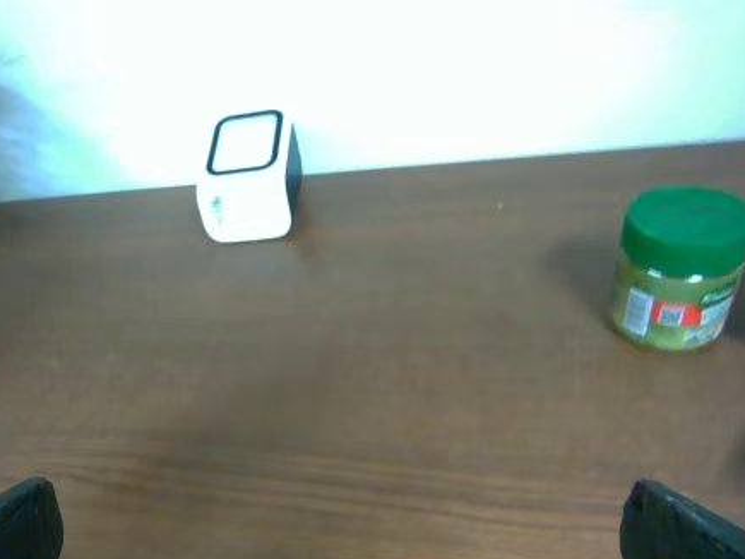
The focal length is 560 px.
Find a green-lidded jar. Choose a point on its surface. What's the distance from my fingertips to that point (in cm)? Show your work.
Where the fingertips would meet: at (332, 511), depth ≈ 9.5 cm
Green-lidded jar: at (691, 223), depth ≈ 31.2 cm
Forward = object depth − fingertip depth = 31.2 − 9.5 = 21.7 cm
Right of the fingertips ≈ 20.2 cm
Down from the fingertips ≈ -8.2 cm
Straight-line distance = √(forward² + right² + down²) = √(21.7² + 20.2² + (-8.2)²) = 30.8 cm
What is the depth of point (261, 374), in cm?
40.2
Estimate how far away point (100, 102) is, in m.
0.647
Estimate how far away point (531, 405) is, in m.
0.338
